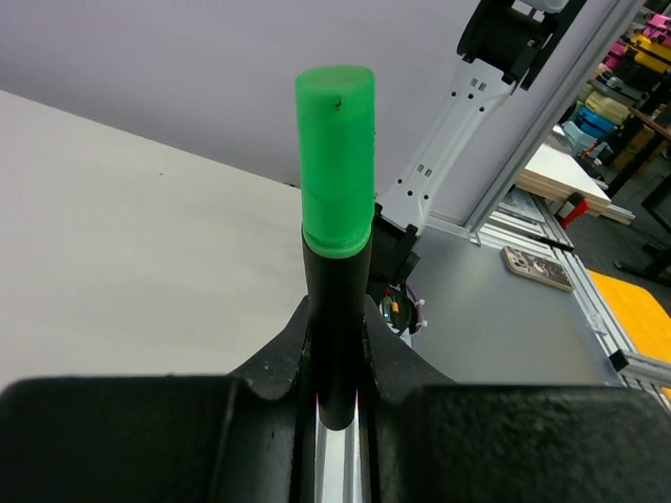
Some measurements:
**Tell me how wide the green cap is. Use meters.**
0.014 m

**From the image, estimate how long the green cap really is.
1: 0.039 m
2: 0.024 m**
1

